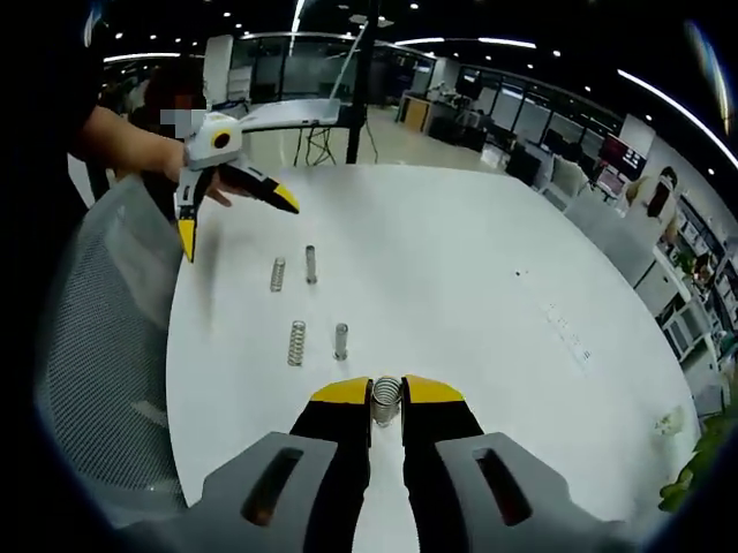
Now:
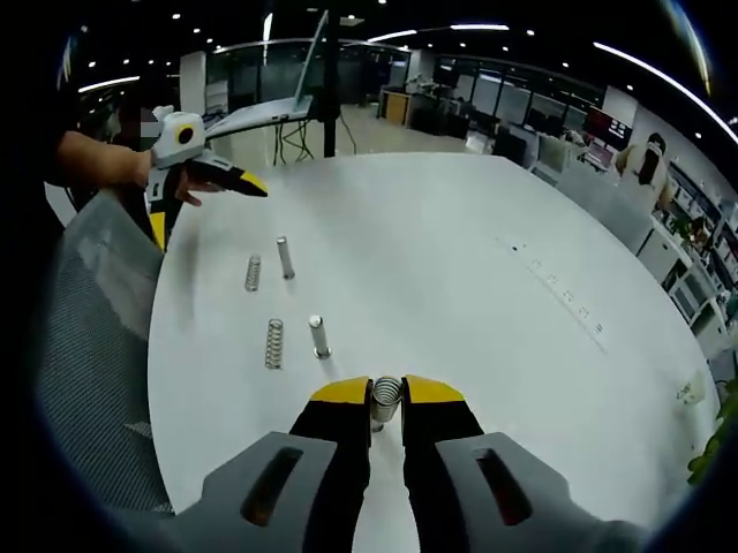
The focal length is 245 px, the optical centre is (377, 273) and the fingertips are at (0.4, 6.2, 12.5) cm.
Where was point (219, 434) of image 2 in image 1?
[237, 423]
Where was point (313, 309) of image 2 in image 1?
[333, 314]
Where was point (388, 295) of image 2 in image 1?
[402, 307]
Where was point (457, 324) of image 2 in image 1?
[460, 339]
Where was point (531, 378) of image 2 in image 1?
[519, 394]
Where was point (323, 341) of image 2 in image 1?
[343, 344]
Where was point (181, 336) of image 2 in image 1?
[203, 333]
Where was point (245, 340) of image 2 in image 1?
[266, 339]
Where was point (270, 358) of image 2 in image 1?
[292, 356]
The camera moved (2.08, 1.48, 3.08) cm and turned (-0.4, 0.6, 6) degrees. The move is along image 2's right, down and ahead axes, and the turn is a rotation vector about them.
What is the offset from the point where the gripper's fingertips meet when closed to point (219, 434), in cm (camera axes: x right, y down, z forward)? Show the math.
Match in image 1: (237, 423)
Lens distortion: too large to triangulate
Depth by eye ≈ 15.0 cm
Right of the camera ≈ -14.3 cm
Down from the camera ≈ 14.6 cm
From the fingertips = (right, down, depth) - fingertips = (-14.3, 14.6, 15.0) - (0.4, 6.2, 12.5) = (-14.7, 8.4, 2.5) cm
If I closed now, would that point be between the fingertips? no
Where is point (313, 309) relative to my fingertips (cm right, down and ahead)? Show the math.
Match in image 1: (333, 314)
Lens distortion: too large to triangulate
Depth by eye ≈ 26.7 cm
Right of the camera ≈ -7.3 cm
Down from the camera ≈ 4.0 cm
From the fingertips = (right, down, depth) - fingertips = (-7.3, 4.0, 26.7) - (0.4, 6.2, 12.5) = (-7.7, -2.2, 14.2) cm
If I closed now, would that point be between the fingertips? no
